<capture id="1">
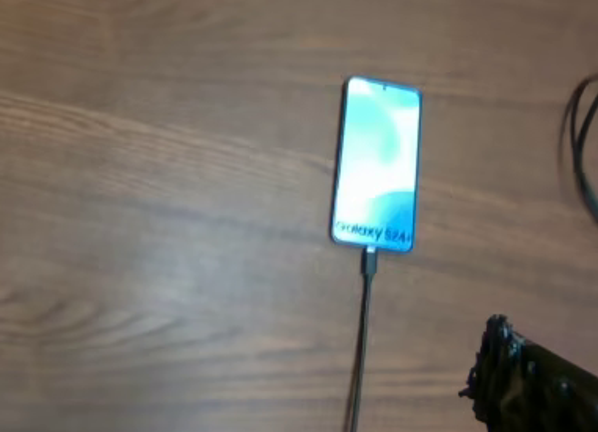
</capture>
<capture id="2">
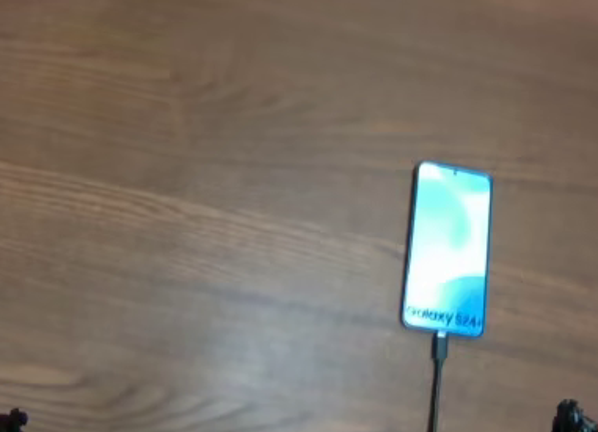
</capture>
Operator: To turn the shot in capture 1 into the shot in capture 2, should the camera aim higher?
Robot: Yes
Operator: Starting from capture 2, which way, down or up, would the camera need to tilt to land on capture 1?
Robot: Down
